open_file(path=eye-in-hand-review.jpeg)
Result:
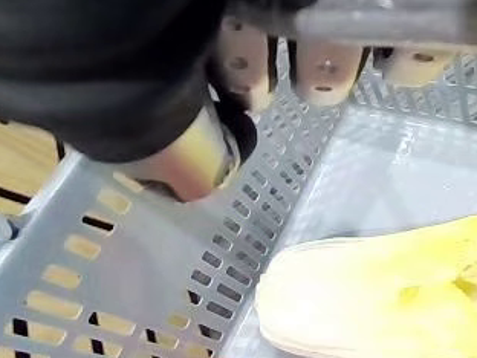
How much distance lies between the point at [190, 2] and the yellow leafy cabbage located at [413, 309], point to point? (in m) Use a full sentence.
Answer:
As the crow flies, the point at [190, 2] to the yellow leafy cabbage located at [413, 309] is 0.236 m.
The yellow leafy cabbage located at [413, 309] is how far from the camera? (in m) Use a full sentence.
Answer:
The depth of the yellow leafy cabbage located at [413, 309] is 0.255 m.
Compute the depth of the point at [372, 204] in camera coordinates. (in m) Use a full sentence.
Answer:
From where the picture was taken, the point at [372, 204] is about 0.321 m away.
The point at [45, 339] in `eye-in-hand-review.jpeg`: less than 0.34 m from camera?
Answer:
Yes
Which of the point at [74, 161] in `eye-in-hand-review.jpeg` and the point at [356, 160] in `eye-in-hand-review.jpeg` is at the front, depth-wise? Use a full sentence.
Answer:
Of the point at [74, 161] in `eye-in-hand-review.jpeg` and the point at [356, 160] in `eye-in-hand-review.jpeg`, the shallower in depth is the point at [74, 161] in `eye-in-hand-review.jpeg`.
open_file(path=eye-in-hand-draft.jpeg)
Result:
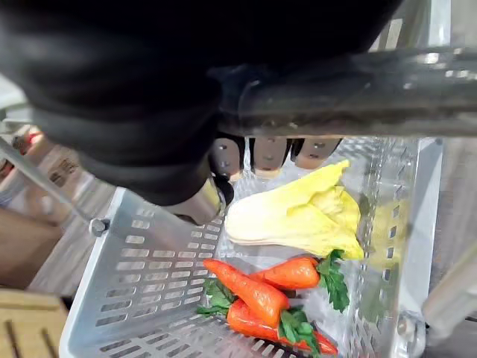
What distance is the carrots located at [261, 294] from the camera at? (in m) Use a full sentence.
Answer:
From the lens, the carrots located at [261, 294] are about 0.295 m away.
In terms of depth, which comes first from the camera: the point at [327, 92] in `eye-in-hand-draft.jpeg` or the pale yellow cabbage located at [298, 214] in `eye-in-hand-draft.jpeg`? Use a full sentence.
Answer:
Between the point at [327, 92] in `eye-in-hand-draft.jpeg` and the pale yellow cabbage located at [298, 214] in `eye-in-hand-draft.jpeg`, the one more in the foreground is the point at [327, 92] in `eye-in-hand-draft.jpeg`.
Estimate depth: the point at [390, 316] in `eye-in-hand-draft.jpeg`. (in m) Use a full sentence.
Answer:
The distance between the lens and the point at [390, 316] in `eye-in-hand-draft.jpeg` is 0.141 m.
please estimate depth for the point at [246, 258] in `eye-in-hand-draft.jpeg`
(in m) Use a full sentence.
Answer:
Relative to the camera, the point at [246, 258] in `eye-in-hand-draft.jpeg` sits at a depth of 0.374 m.
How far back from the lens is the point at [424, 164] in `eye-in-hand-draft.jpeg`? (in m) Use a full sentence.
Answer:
The camera is separated from the point at [424, 164] in `eye-in-hand-draft.jpeg` by 0.154 m.
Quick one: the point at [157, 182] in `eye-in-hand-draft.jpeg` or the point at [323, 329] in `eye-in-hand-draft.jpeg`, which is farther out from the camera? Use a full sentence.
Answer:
Of the two, the point at [323, 329] in `eye-in-hand-draft.jpeg` and the point at [157, 182] in `eye-in-hand-draft.jpeg`, the farther is the point at [323, 329] in `eye-in-hand-draft.jpeg`.
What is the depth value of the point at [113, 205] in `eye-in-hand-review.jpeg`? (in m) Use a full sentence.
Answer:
The distance between the camera and the point at [113, 205] in `eye-in-hand-review.jpeg` comes out to 0.220 m.
